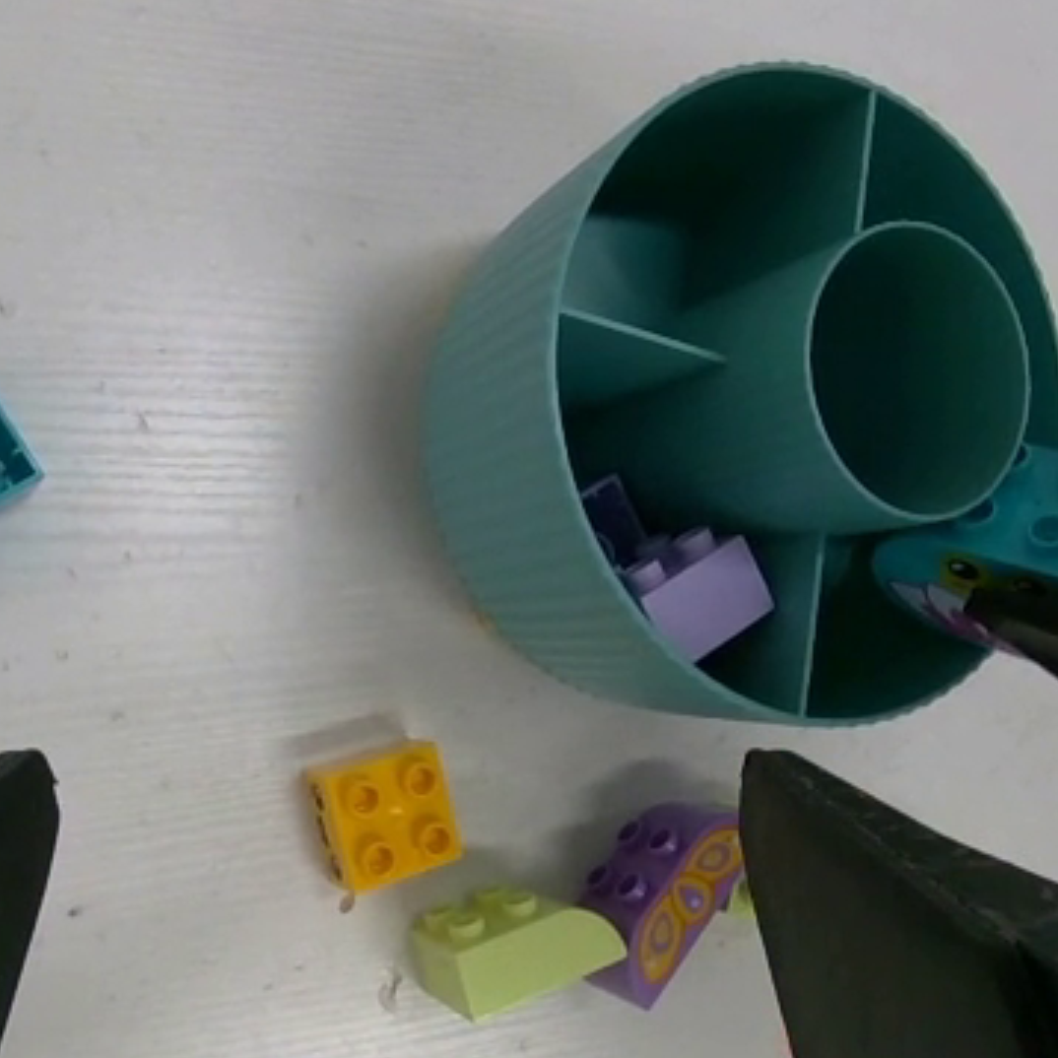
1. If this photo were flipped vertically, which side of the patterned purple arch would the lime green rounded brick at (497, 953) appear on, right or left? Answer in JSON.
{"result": "left"}
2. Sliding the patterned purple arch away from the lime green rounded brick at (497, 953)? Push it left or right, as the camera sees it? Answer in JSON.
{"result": "right"}
